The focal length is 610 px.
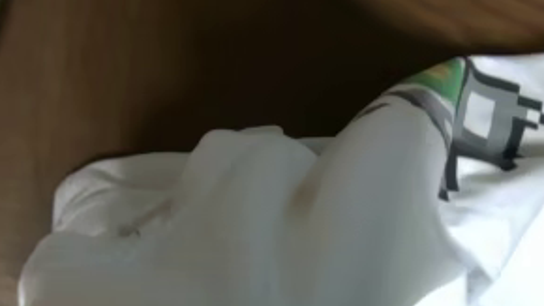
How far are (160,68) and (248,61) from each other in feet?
0.145

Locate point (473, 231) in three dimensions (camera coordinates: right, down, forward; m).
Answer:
(0.094, 0.037, 0.284)

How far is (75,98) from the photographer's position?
296mm

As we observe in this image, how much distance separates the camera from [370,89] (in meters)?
0.327

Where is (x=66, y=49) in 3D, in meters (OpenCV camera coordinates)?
(-0.098, -0.049, 0.296)

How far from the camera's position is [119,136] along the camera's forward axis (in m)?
0.299

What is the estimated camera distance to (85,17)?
0.981 ft

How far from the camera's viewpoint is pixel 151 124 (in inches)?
11.89

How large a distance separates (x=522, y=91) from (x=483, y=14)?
0.162 ft

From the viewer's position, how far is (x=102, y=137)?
0.297 m

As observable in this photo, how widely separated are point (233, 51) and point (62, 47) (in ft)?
0.270

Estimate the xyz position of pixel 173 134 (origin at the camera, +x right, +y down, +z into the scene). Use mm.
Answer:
(-49, -9, 304)

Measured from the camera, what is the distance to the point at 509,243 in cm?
29.0

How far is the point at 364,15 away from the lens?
0.329 metres

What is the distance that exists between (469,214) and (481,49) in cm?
10.5

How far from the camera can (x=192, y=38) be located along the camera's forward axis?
1.014ft
